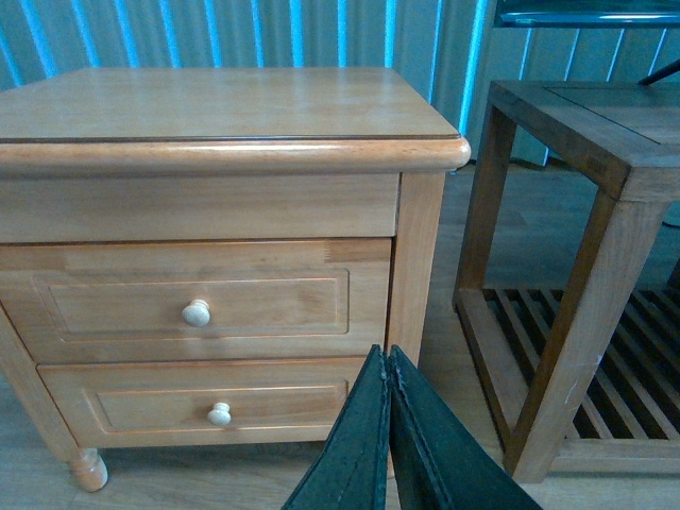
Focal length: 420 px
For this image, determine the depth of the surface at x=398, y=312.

42.8 centimetres

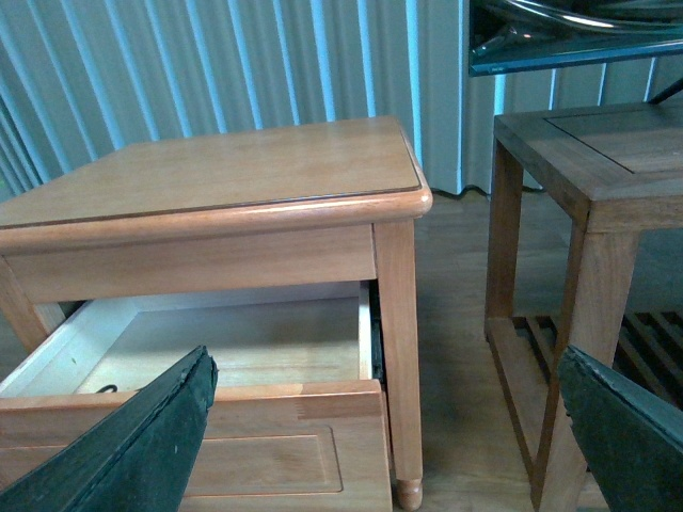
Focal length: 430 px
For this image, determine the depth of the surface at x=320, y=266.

41.5 centimetres

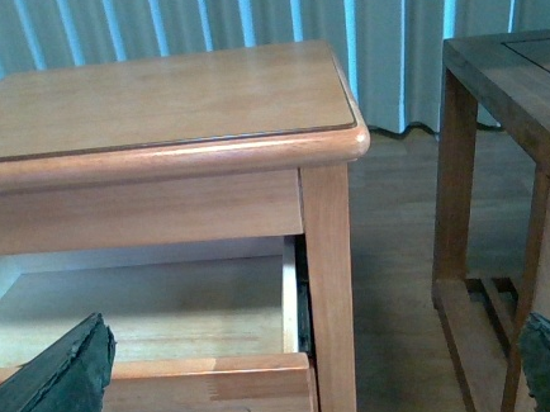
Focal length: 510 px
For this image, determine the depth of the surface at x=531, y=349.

9.8 centimetres

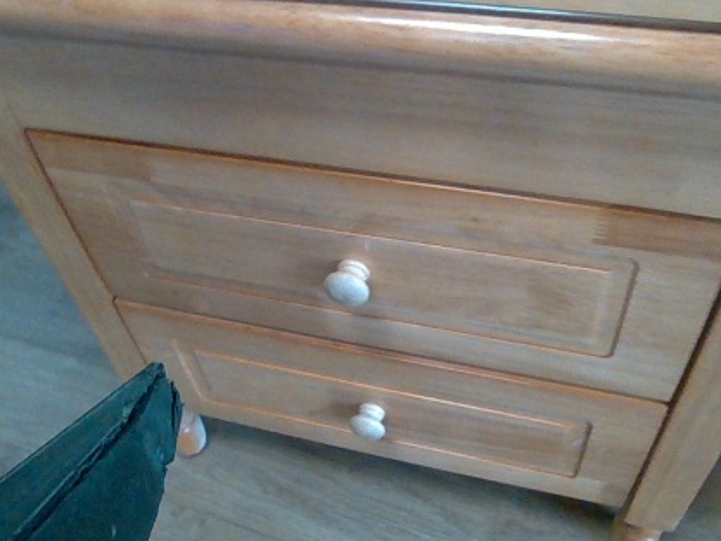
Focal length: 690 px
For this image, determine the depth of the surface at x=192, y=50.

29.8 centimetres

